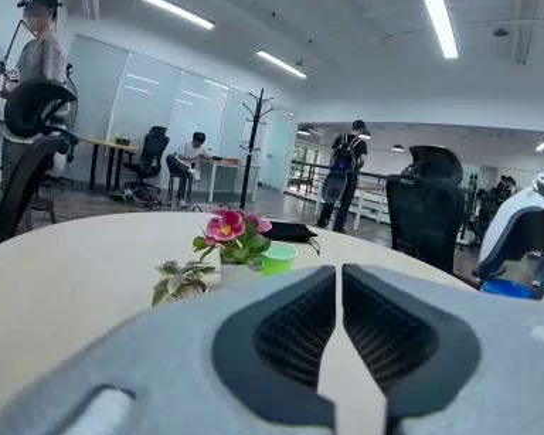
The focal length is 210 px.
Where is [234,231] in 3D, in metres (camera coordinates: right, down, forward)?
(-0.055, 0.021, 0.335)

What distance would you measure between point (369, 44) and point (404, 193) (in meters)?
4.216

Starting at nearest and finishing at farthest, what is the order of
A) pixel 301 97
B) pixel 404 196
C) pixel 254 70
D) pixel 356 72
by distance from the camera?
1. pixel 404 196
2. pixel 356 72
3. pixel 254 70
4. pixel 301 97

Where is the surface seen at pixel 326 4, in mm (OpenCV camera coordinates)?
(670, -3514, 2394)

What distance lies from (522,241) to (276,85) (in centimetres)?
591.5

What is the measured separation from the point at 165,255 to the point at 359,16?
13.962ft

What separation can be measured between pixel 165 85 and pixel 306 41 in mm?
3131

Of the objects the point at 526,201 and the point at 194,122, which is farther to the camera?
the point at 194,122

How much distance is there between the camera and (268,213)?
3984 mm

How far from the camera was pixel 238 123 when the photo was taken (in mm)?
4794

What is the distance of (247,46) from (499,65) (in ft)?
17.823

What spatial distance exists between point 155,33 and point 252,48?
7.348ft

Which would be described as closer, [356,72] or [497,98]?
[497,98]

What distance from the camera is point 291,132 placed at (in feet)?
17.815

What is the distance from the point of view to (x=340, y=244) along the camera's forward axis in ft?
2.258

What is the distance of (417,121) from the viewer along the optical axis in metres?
3.147

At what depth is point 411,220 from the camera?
90.0 cm

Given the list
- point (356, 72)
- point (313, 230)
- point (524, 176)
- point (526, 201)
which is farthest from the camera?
point (356, 72)

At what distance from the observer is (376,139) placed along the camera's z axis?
16.158 feet

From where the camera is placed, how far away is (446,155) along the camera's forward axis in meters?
0.678

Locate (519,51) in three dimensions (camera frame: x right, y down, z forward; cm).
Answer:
(367.1, -237.6, 115.3)

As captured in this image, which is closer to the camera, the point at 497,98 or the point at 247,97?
the point at 497,98

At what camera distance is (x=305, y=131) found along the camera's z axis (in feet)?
18.239
